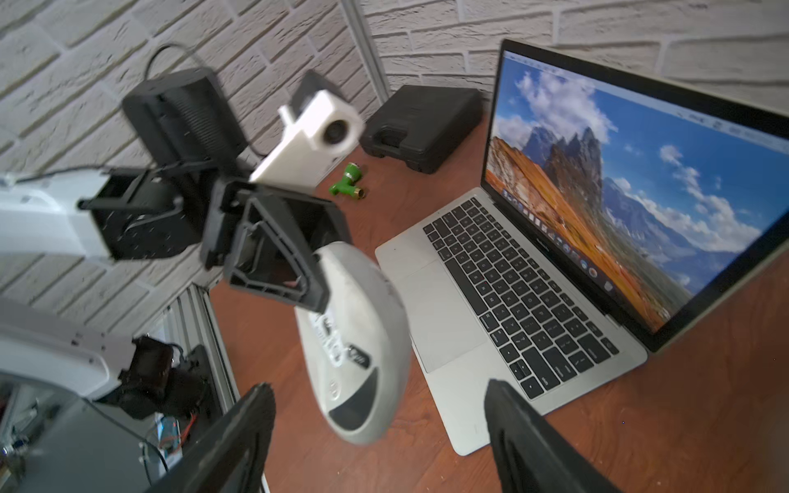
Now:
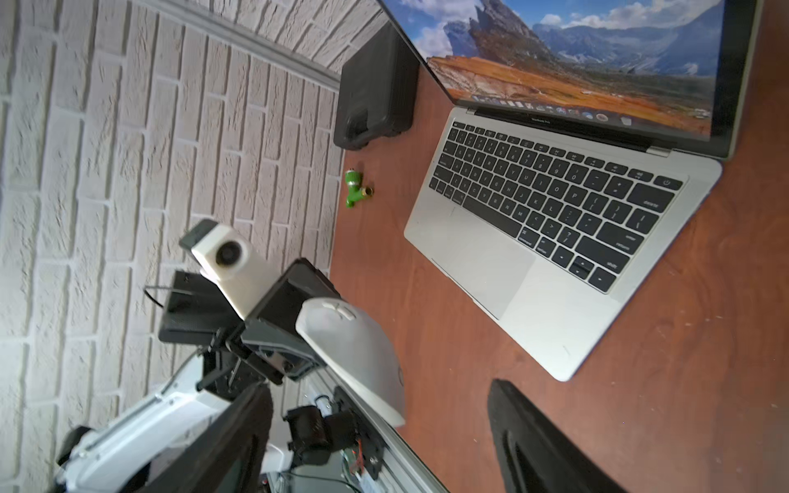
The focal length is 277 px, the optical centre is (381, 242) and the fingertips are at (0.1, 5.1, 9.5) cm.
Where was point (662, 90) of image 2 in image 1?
[652, 281]
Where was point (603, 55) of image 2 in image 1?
[636, 231]
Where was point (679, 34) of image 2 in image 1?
[696, 253]
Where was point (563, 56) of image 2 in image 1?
[607, 212]
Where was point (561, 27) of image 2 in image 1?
[624, 193]
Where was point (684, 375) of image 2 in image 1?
out of view
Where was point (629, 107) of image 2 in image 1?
[620, 278]
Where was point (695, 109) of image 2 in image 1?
[663, 307]
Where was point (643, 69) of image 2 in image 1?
[653, 259]
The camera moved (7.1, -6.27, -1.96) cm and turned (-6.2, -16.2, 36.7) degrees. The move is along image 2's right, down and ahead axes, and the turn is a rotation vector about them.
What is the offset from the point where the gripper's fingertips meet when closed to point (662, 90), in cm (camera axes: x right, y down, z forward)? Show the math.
Match in image 1: (652, 281)
Lens distortion: small
Without the rotation = (652, 281) rotated by (6.2, 16.2, -36.7) degrees = (818, -20)
Parallax in x = 818 - 662 = 156 px
Pixels from centre = 818 - 381 = 437 px
Depth = (focal length · move right - pixels from centre · move ahead) / parallax = (277 · 7.1 - 437 · (-1.96)) / 156 = (1966.7 - (-856.52)) / 156 = 2823.22 / 156 = 18.1 cm
Right of the camera ≈ 18.5 cm
Down from the camera ≈ -9.2 cm
Offset = (right, down, depth) - fingertips = (18.5, -9.2, 18.1) - (0.1, 5.1, 9.5) = (18.4, -14.3, 8.6) cm
Between the fingers? no
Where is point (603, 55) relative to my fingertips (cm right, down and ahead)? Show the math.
Match in image 1: (636, 231)
Lens distortion: small
Without the rotation = (636, 231) rotated by (6.2, 16.2, -36.7) degrees = (747, -59)
Parallax in x = 747 - 603 = 144 px
Pixels from centre = 747 - 381 = 366 px
Depth = (focal length · move right - pixels from centre · move ahead) / parallax = (277 · 7.1 - 366 · (-1.96)) / 144 = (1966.7 - (-717.36)) / 144 = 2684.06 / 144 = 18.6 cm
Right of the camera ≈ 15.0 cm
Down from the camera ≈ -11.7 cm
Offset = (right, down, depth) - fingertips = (15.0, -11.7, 18.6) - (0.1, 5.1, 9.5) = (14.9, -16.8, 9.1) cm
Between the fingers? no
